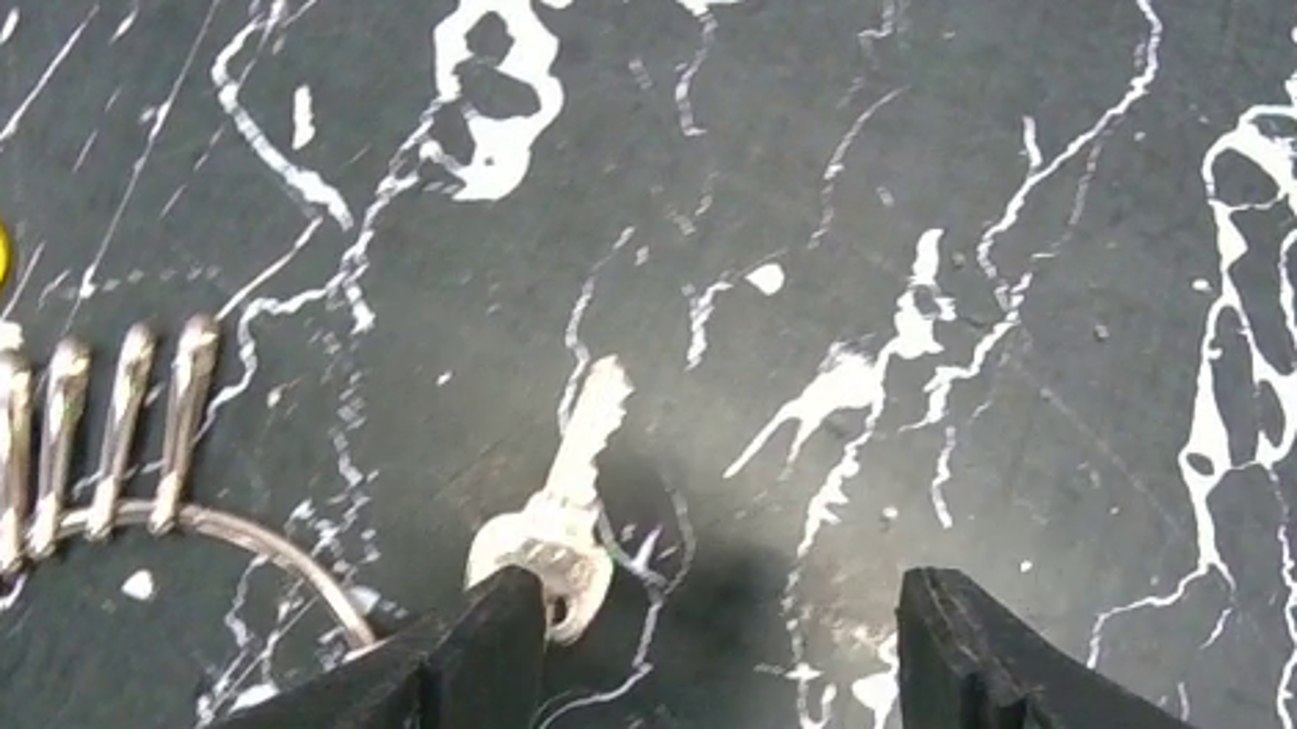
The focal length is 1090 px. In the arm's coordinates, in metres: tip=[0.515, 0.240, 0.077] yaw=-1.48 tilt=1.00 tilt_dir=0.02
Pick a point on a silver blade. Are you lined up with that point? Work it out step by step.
Silver blade: pixel (561, 514)
Where the gripper would land if lowered vertically: (692, 586)
Offset right in the image ≈ -0.025 m
Offset up in the image ≈ 0.013 m
Image right, in the arm's axes = (cos(yaw), sin(yaw)) = (cos(-1.48), sin(-1.48)) = (0.091, -0.996)
Image up, in the arm's axes = (-sin(yaw), cos(yaw)) = (0.996, 0.091)
Move = offset right · image right + offset up · image up = -0.025 · (0.091, -0.996) + 0.013 · (0.996, 0.091) = (0.011, 0.026) m
New position = tip + move = (0.515, 0.240) + (0.011, 0.026) = (0.526, 0.266) m
Distance to move = √(0.011² + 0.026²) = 0.028 m
Lined up (within 0.02 m)? 0.028 ≥ 0.02, so no
